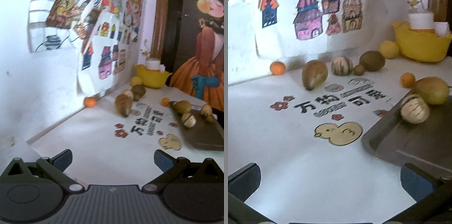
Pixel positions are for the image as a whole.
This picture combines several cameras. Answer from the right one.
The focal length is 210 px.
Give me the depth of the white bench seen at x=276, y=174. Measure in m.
0.246 m
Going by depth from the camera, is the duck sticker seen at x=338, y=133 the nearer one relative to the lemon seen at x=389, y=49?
yes
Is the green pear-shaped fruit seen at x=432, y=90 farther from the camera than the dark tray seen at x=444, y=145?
yes
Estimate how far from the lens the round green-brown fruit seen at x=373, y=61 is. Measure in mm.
530 mm
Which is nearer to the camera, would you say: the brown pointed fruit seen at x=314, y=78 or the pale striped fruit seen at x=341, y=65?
the brown pointed fruit
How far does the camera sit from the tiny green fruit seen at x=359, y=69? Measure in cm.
51.3 cm
